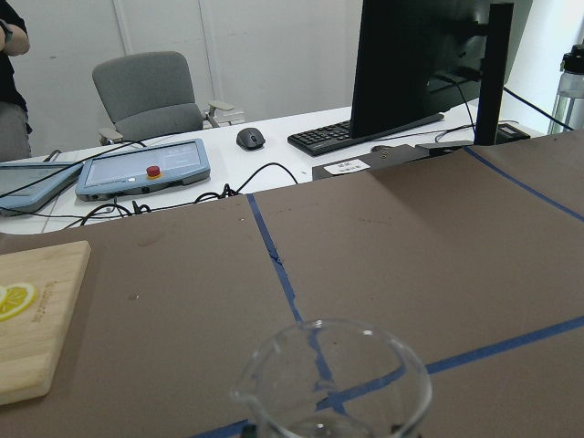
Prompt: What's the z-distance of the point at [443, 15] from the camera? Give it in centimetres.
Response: 72.5

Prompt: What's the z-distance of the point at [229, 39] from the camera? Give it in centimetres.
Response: 235.7

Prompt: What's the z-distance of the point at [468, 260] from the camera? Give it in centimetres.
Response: 49.7

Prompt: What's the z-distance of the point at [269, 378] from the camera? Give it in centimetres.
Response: 37.1

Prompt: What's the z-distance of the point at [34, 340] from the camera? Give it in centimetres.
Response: 40.8

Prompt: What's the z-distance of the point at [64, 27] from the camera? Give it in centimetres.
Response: 210.5

